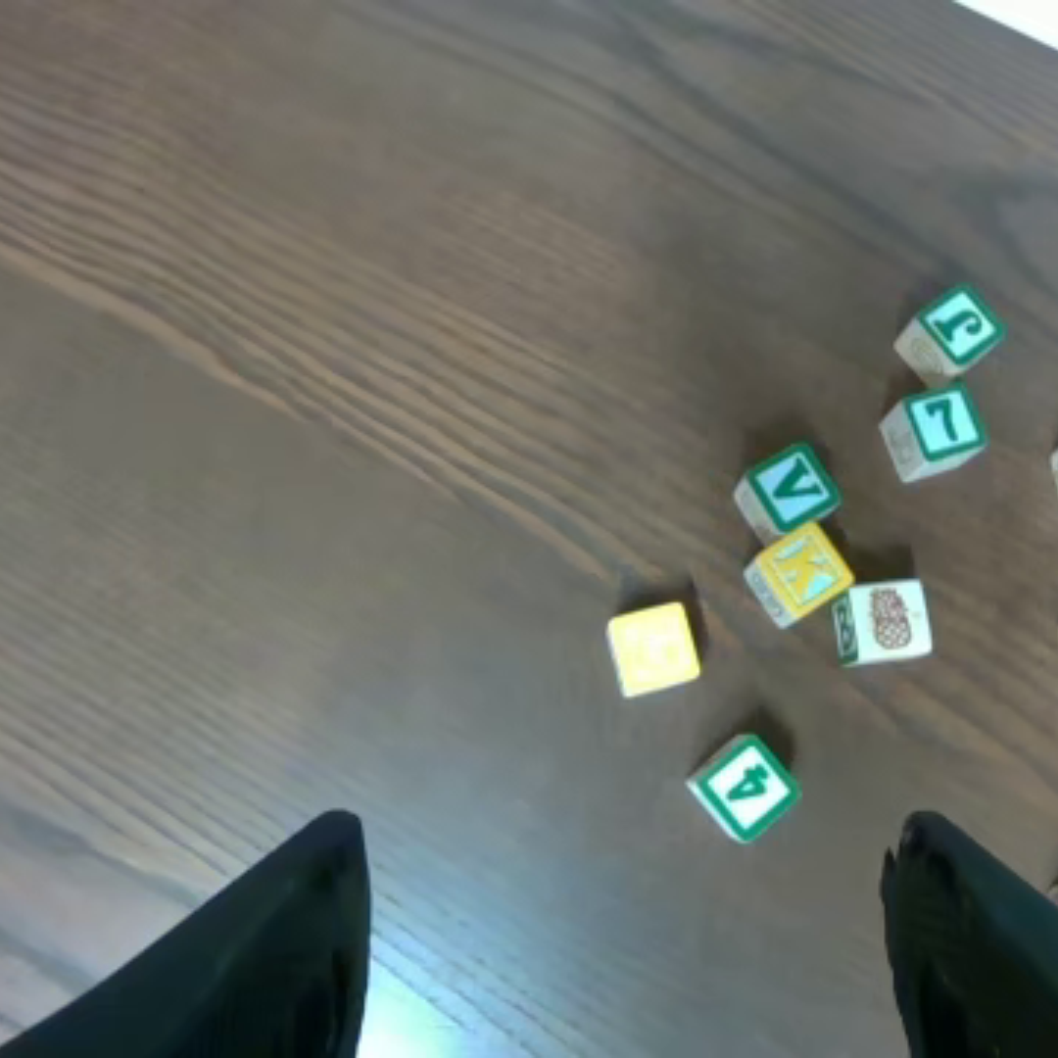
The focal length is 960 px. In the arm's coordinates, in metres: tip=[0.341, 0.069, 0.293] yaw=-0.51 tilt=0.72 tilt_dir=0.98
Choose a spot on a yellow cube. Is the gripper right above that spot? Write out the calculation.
Yellow cube: pixel (650, 633)
Spot straight below the gripper: (563, 801)
Offset right in the image: about 0.032 m
Offset up in the image: about 0.064 m
Image right, in the arm's axes = (cos(yaw), sin(yaw)) = (cos(-0.51), sin(-0.51)) = (0.873, -0.488)
Image up, in the arm's axes = (-sin(yaw), cos(yaw)) = (0.488, 0.873)
Move = offset right * image right + offset up * image up = 0.032 * (0.873, -0.488) + 0.064 * (0.488, 0.873) = (0.059, 0.040) m
Target = tip + move = (0.341, 0.069) + (0.059, 0.040) = (0.400, 0.109) m
Distance to move = sqrt(0.059^2 + 0.040^2) = 0.071 m
Lined up (within 0.02 m)? 0.071 >= 0.02, so no
